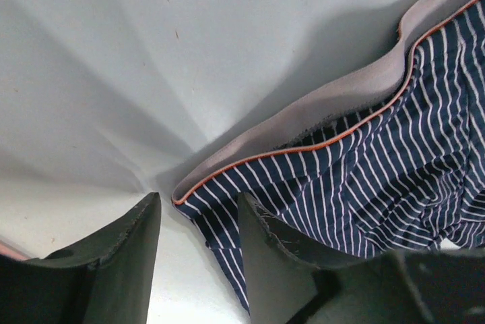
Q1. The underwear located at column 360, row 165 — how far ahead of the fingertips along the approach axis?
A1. 0.042 meters

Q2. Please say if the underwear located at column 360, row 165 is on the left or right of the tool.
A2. Right

